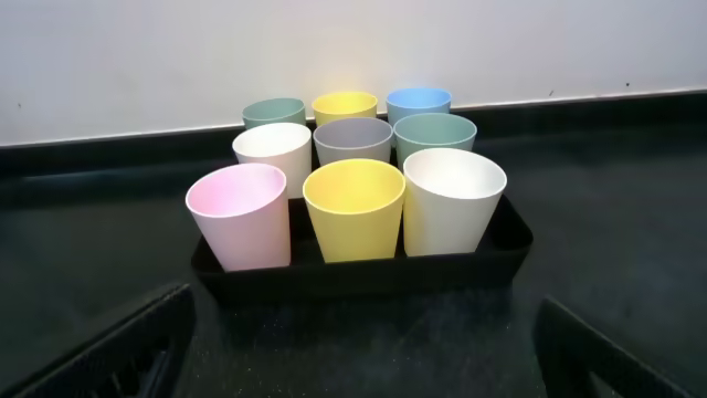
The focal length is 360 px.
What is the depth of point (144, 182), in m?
0.478
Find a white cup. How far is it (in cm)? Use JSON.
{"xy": [455, 180], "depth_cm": 28.1}
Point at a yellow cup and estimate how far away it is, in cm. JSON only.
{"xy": [355, 188], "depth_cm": 28.6}
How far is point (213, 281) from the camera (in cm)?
25.6
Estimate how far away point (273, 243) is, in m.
0.266
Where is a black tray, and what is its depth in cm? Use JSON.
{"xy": [313, 280], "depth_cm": 26.2}
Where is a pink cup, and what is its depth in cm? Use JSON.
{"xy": [236, 198], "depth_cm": 28.1}
